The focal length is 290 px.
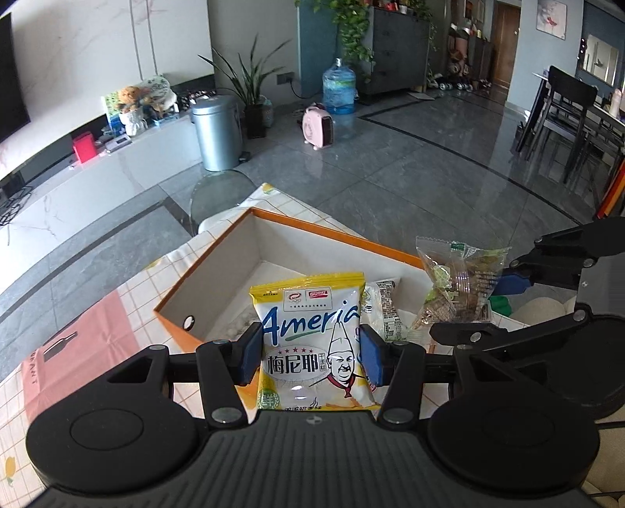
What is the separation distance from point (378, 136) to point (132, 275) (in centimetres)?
169.6

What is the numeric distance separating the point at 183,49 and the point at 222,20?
341mm

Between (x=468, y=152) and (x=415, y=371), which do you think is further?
(x=468, y=152)

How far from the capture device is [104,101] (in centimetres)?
112.7

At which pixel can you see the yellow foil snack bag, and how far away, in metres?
(312, 344), 0.138 metres

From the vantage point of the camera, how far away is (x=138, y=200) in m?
1.372

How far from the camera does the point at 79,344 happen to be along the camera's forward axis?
359 mm

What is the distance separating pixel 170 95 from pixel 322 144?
97.4 centimetres

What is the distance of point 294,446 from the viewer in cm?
5.1

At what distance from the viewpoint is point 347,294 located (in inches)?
5.97

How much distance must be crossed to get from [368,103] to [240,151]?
1.479 m

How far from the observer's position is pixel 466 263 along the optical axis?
0.577 feet

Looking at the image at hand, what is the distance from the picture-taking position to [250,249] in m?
0.447

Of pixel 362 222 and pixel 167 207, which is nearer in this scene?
pixel 362 222

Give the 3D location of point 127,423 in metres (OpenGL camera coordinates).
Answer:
(-0.043, -0.037, -0.048)

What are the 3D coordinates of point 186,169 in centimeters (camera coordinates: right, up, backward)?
(-76.1, 54.5, -156.3)

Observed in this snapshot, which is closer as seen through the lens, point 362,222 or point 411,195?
point 362,222

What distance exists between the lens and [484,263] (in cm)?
17.4
